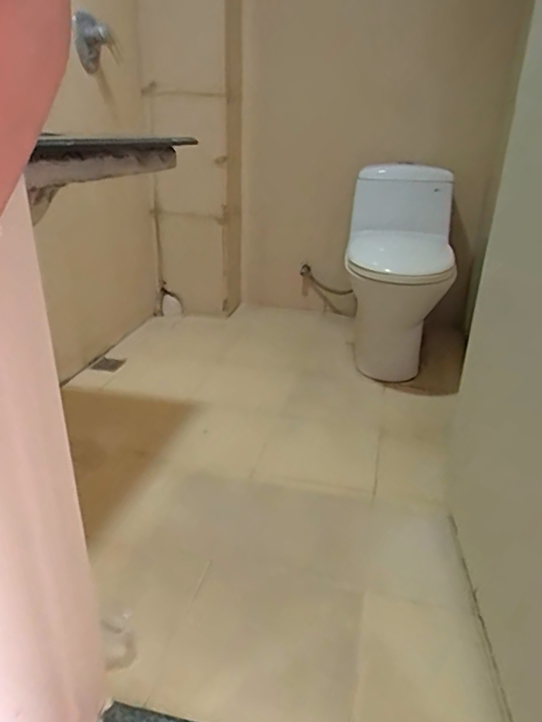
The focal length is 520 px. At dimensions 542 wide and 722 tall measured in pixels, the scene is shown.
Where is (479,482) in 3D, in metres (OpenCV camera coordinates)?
(0.549, 0.321, 1.368)

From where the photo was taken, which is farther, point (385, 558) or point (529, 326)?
point (385, 558)

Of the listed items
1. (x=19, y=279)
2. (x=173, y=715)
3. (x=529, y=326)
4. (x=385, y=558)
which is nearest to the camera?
(x=19, y=279)

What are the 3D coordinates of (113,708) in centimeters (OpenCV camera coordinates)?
(-22.0, 48.6, 72.7)

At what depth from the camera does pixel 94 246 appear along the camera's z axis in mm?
2027

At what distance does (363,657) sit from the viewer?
848 millimetres

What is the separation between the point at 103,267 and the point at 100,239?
0.110 m

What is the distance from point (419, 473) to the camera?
4.220 ft

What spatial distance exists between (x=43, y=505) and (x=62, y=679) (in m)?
0.240

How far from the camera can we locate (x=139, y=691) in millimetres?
767

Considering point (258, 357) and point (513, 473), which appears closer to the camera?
point (513, 473)

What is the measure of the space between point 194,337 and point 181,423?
1.991ft

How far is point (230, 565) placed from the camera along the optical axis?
3.364 ft

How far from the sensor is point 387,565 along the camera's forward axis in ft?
3.406

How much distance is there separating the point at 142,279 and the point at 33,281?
1816 millimetres

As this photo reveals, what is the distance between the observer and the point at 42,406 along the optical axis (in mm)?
510

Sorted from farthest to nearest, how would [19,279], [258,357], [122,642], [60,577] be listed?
[258,357]
[122,642]
[60,577]
[19,279]

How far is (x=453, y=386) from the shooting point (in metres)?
1.734

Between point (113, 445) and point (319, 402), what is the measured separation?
669mm

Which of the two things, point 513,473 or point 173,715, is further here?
point 513,473

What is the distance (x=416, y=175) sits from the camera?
1.851 m

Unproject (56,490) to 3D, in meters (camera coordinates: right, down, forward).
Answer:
(-0.229, 0.138, 0.556)

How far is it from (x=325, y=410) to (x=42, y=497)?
121.5 centimetres
